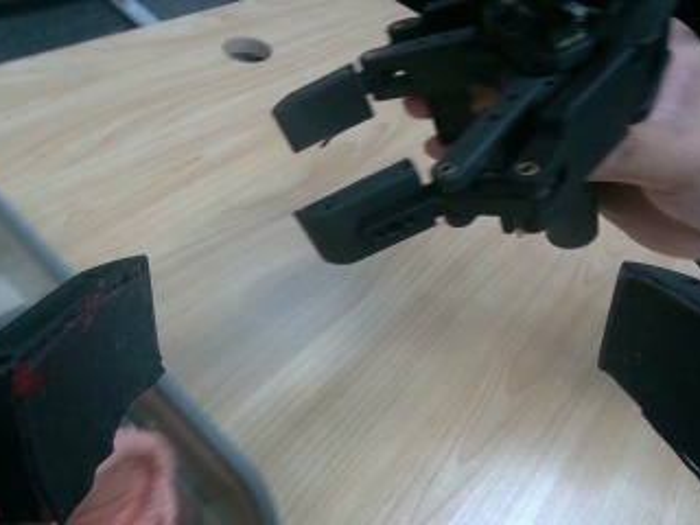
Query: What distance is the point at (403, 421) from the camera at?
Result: Around 27.4 cm.
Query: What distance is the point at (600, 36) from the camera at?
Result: Around 15.0 cm.
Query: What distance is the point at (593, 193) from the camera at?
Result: Around 21.5 cm.
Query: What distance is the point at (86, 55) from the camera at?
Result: Around 42.5 cm.
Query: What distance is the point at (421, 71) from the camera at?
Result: Around 19.4 cm.
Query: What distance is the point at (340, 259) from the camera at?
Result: Around 15.3 cm.
